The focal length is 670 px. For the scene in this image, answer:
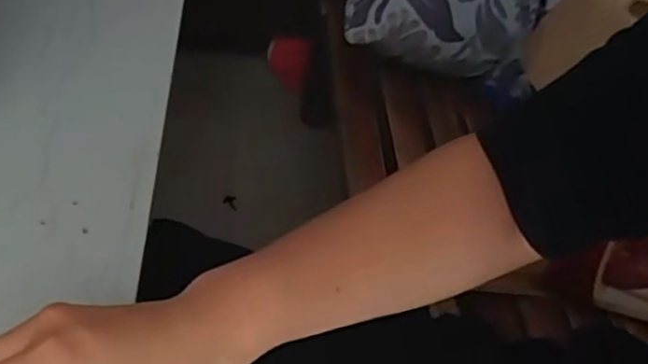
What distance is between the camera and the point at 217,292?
31.7 centimetres

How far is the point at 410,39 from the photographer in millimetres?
786

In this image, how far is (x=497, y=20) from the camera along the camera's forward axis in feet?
2.727

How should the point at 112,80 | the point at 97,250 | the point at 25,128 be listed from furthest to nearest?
the point at 112,80
the point at 25,128
the point at 97,250

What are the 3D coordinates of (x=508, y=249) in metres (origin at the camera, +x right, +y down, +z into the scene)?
(0.092, 0.035, 0.387)

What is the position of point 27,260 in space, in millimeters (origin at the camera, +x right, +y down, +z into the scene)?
(-171, 47, 364)

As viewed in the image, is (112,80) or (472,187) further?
(112,80)

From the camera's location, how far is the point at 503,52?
0.854m

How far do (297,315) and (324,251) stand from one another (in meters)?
0.035

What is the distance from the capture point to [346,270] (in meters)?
0.337

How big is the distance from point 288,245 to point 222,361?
75 mm

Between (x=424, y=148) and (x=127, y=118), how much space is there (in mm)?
521

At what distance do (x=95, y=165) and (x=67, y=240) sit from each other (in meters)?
0.057

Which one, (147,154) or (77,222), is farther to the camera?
(147,154)

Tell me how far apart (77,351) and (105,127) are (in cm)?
20.8

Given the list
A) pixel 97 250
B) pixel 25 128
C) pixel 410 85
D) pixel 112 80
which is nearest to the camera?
pixel 97 250

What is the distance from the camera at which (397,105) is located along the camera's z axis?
87.8cm

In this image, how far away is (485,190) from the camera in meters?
0.386

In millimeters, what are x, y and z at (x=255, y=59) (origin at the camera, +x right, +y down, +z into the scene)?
(-135, -236, 1287)

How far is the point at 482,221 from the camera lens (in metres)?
0.380

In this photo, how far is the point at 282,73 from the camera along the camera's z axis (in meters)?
1.266
